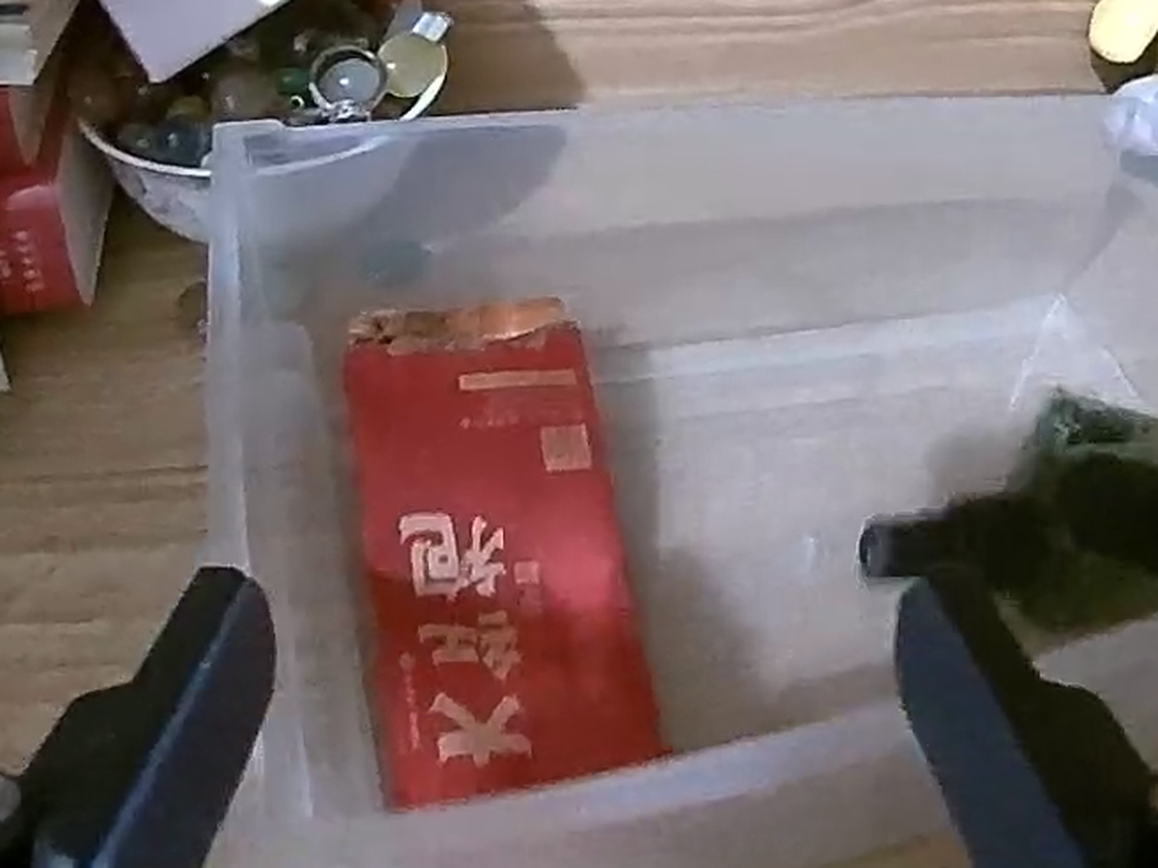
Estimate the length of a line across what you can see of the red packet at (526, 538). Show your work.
Physical size ≈ 5.5 cm
Edges: (364, 565), (617, 523)
Size in the image = √((617 - 364)² + (565 - 523)²) = 256 px
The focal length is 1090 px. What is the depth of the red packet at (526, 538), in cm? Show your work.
Distance from the camera = focal length · physical size / size in the image = 1090 · 5.5 / 256 = 23.4 cm
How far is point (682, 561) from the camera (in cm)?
24.6
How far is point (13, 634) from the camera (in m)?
0.21
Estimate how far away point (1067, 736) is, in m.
0.08
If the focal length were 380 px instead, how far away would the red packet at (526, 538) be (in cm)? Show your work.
Distance from the camera = focal length · physical size / size in the image = 380 · 5.5 / 256 = 8.2 cm
